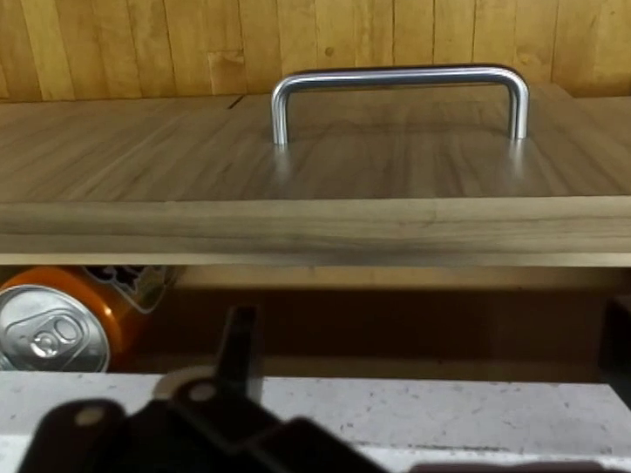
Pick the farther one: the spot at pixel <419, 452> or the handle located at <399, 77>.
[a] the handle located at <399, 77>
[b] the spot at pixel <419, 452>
[a] the handle located at <399, 77>
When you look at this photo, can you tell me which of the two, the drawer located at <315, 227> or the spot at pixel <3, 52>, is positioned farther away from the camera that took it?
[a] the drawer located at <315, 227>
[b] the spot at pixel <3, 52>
[b] the spot at pixel <3, 52>
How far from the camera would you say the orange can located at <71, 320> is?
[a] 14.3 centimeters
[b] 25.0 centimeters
[b] 25.0 centimeters
